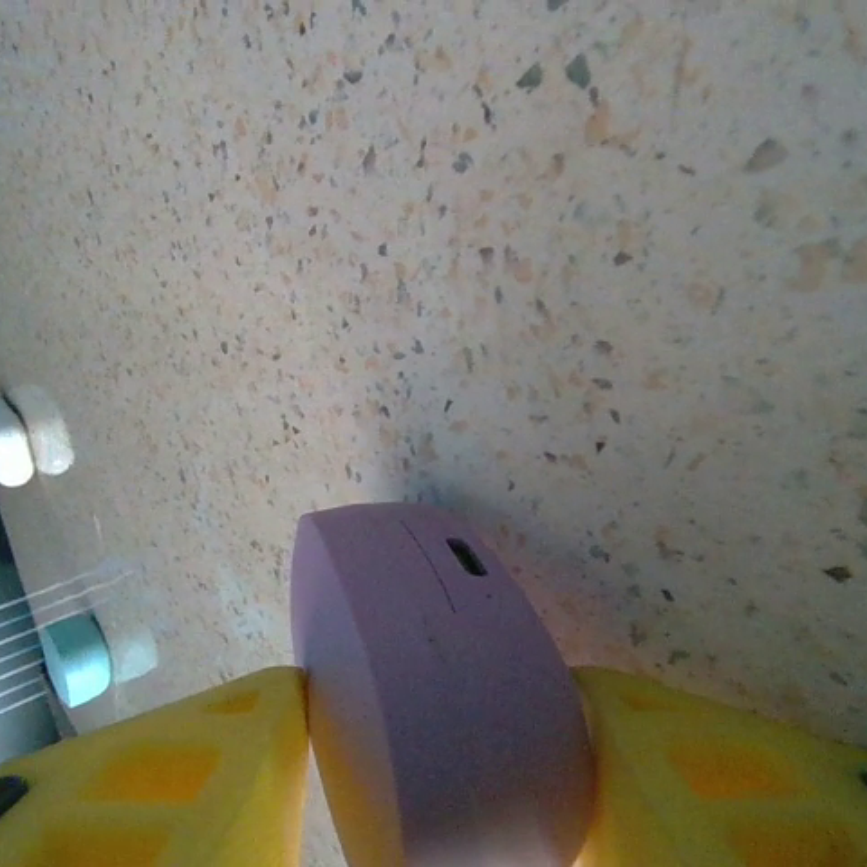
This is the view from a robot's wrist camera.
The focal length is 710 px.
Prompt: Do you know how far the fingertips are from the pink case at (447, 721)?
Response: 1.0 inches.

